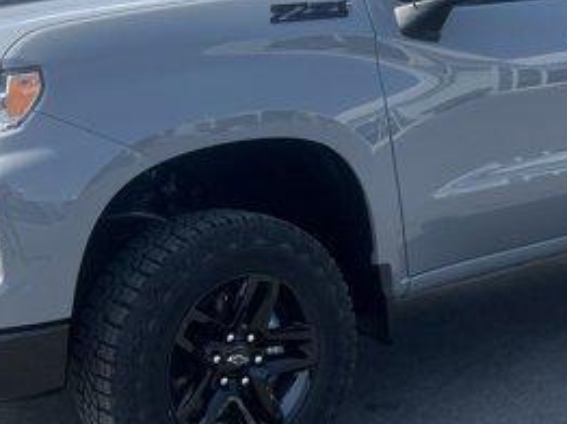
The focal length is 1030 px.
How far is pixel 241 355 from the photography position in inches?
117

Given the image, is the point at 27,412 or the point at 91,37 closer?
the point at 91,37

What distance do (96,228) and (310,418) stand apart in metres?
0.85

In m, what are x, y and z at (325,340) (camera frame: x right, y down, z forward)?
(0.13, 0.38, 3.09)

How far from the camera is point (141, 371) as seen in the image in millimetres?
2757

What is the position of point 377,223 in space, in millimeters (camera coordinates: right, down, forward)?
(293, 36, 3184)

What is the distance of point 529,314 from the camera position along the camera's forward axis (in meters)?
4.68

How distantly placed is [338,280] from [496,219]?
2.26 ft

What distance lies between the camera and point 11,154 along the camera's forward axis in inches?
102

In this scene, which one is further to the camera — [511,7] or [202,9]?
[511,7]

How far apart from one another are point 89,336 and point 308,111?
874 millimetres

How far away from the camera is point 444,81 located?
325 centimetres

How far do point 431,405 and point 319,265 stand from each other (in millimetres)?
909

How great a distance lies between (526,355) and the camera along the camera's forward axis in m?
4.11

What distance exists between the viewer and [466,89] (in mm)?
3290

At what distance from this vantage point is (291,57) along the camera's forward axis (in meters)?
2.97

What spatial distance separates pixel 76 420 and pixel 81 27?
1.58 meters

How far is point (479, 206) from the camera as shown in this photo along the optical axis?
3397 millimetres

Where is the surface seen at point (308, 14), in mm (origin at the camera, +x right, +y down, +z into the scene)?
(74, -586, 3019)

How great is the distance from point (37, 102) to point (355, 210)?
109 centimetres
